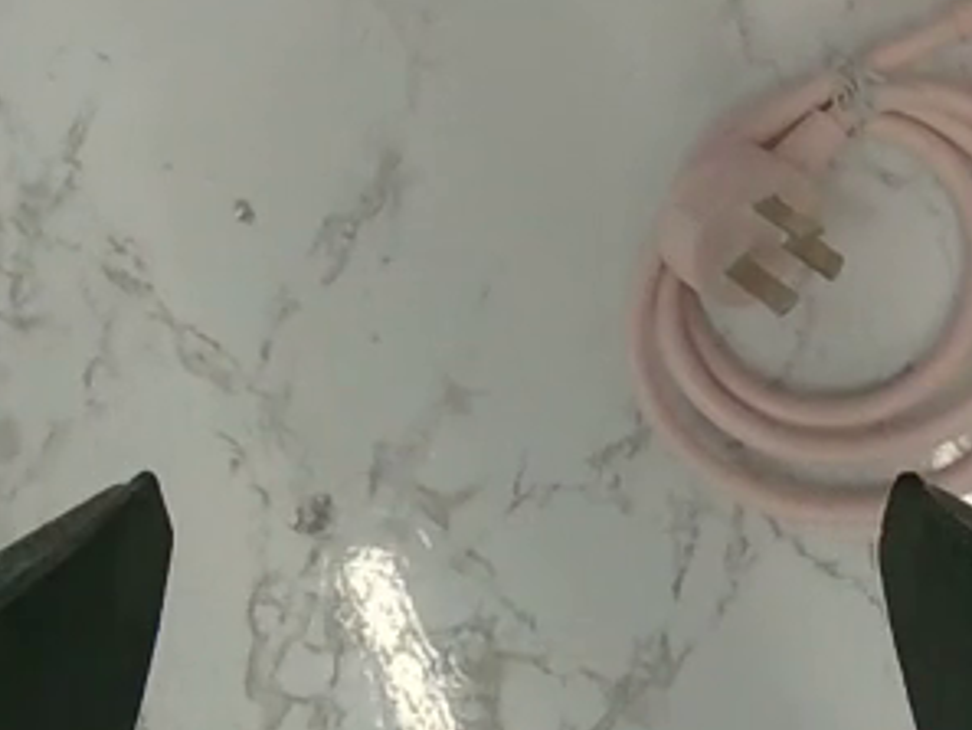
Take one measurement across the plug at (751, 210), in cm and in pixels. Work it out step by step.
Real size ≈ 3.7 cm
Edge pixels: (749, 301), (753, 141)
Apparent size = √((753 − 749)² + (301 − 141)²) = 160 px
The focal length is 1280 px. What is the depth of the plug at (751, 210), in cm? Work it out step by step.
Distance from the camera = focal length × real size / apparent size = 1280 × 3.7 / 160 = 29.6 cm
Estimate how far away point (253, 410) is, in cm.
34.5
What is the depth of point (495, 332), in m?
0.331
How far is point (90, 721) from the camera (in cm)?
12.6
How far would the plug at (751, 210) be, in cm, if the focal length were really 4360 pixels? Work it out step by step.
Distance from the camera = focal length × real size / apparent size = 4360 × 3.7 / 160 = 100.8 cm
